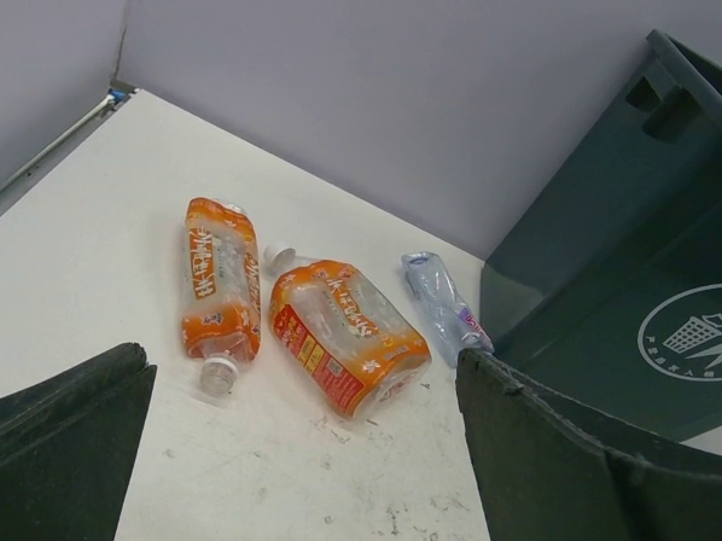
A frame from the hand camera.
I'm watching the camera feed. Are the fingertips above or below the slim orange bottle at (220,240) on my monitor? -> below
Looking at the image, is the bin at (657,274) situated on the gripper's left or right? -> right
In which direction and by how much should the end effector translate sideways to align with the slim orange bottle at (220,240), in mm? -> left by 93 mm
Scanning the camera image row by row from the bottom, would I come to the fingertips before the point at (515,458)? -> no
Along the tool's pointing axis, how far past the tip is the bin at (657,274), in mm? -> 229 mm
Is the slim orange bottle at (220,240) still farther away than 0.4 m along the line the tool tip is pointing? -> no
